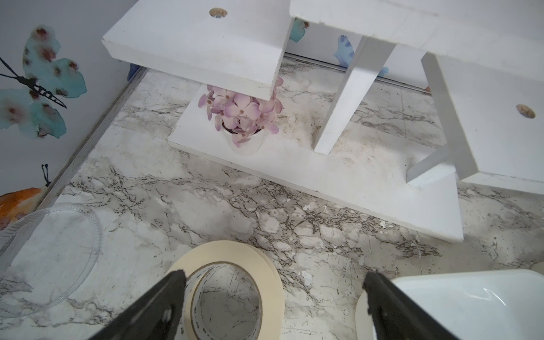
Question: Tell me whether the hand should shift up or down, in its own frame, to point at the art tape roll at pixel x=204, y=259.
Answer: The gripper should go down.

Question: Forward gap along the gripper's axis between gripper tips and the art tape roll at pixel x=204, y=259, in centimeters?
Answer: Looks like 6.8 centimeters.

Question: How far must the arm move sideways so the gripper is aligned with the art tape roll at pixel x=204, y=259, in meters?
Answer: Maybe 0.067 meters left.

